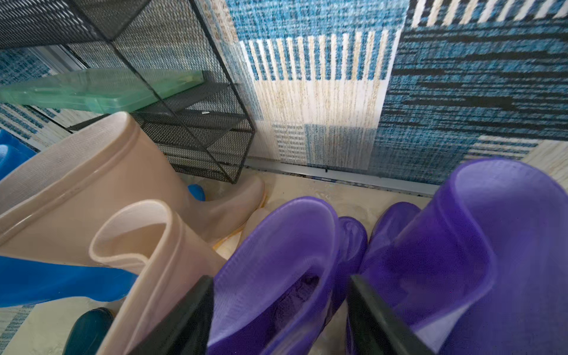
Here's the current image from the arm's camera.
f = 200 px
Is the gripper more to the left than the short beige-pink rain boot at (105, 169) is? No
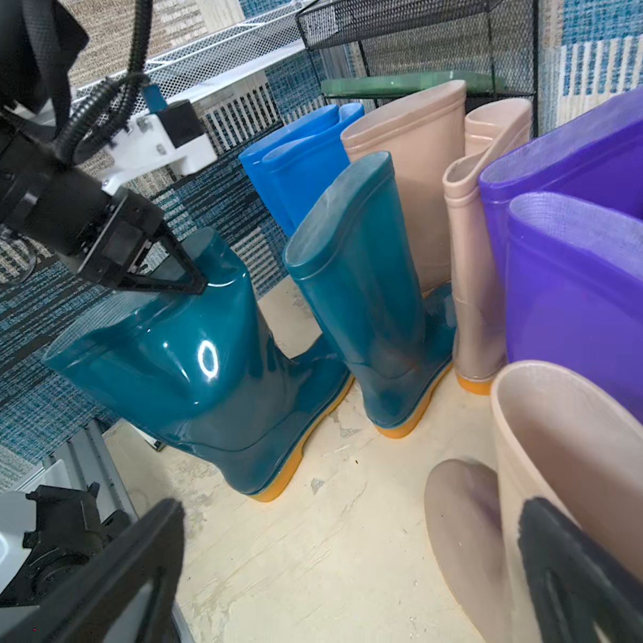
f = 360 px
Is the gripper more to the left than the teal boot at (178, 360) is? No
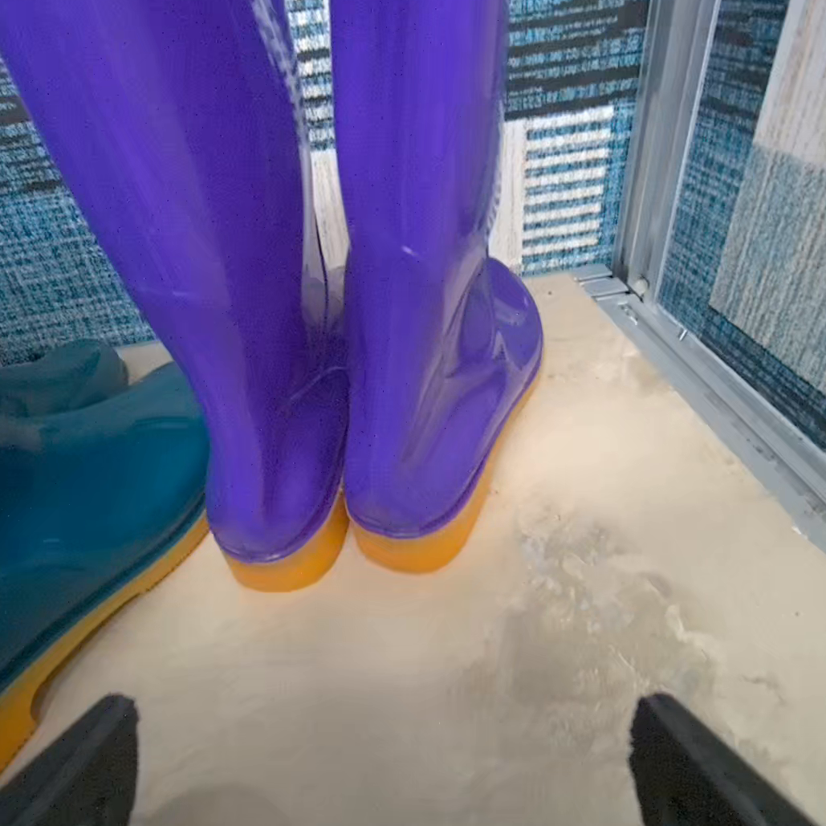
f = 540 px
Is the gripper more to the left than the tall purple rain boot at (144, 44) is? No
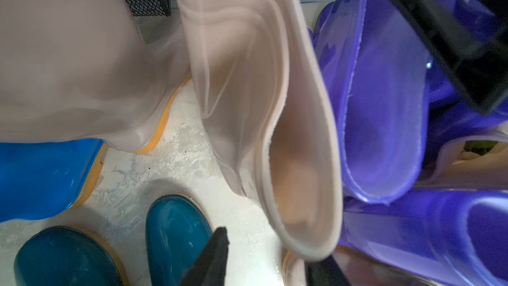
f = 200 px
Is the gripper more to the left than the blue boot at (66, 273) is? No
